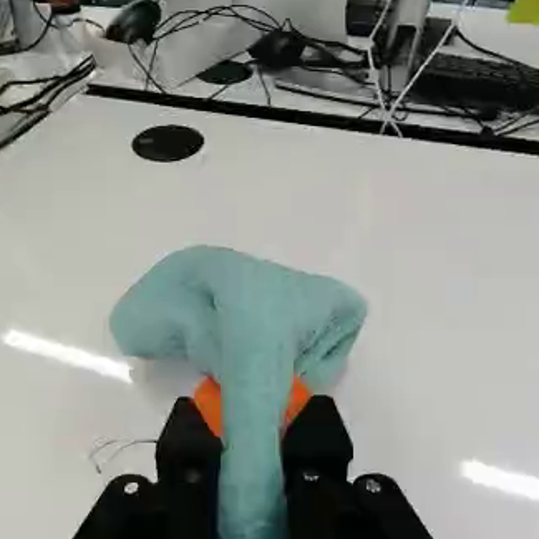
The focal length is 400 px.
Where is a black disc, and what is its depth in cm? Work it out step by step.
Position in the image: (168, 143)
Edge pixels: (131, 143), (203, 143)
Size in the image = 203 - 131 = 72 px
True size ≈ 8.8 cm
Depth = focal length × true size / size in the image = 400 × 8.8 / 72 = 48.9 cm
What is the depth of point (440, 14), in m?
0.80
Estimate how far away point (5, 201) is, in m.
0.42
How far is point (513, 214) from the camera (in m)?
0.41
